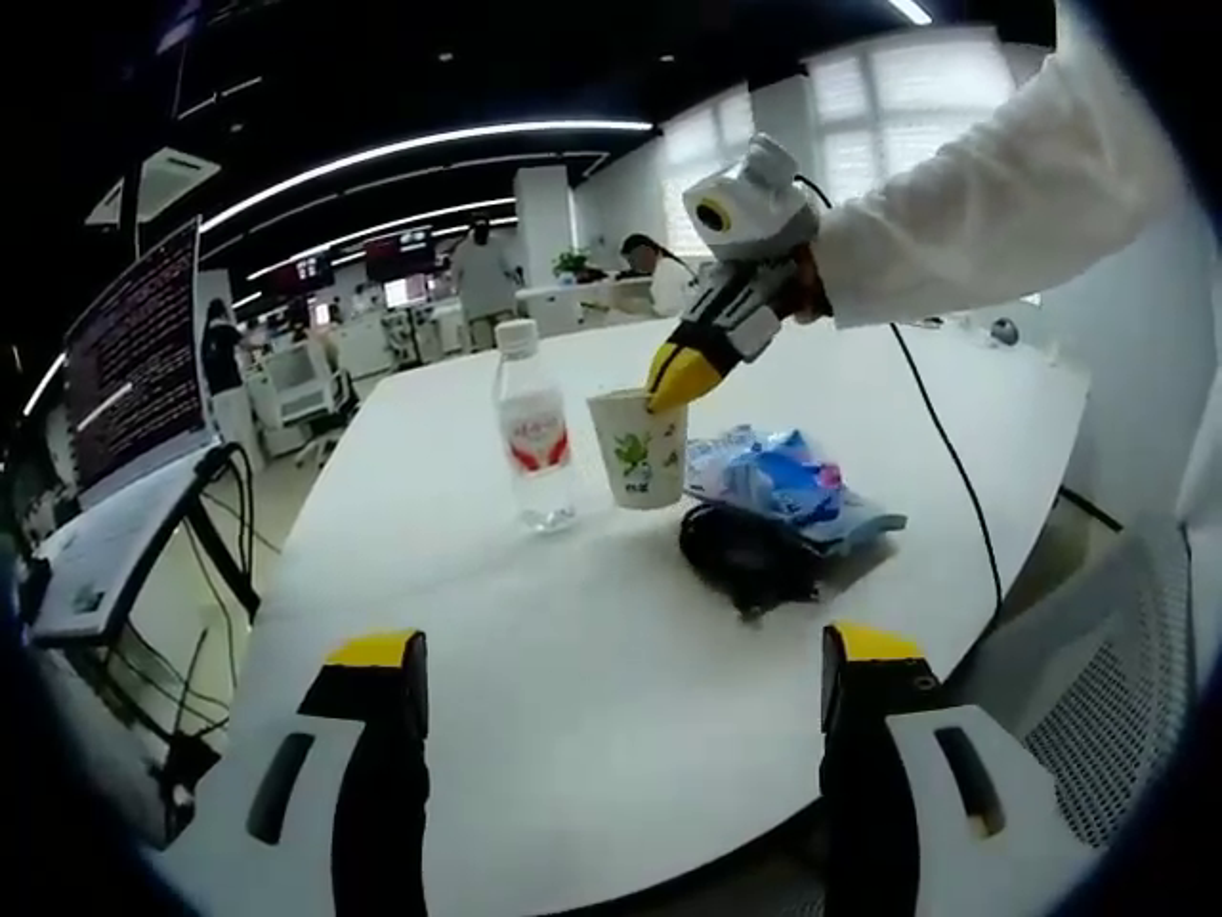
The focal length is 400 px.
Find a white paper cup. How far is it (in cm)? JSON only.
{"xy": [638, 449], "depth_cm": 28.2}
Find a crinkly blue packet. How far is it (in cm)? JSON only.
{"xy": [783, 478], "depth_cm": 33.0}
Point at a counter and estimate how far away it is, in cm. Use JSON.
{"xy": [573, 669], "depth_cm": 22.6}
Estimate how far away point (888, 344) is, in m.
0.891
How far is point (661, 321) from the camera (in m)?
1.240
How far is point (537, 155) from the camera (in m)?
4.573
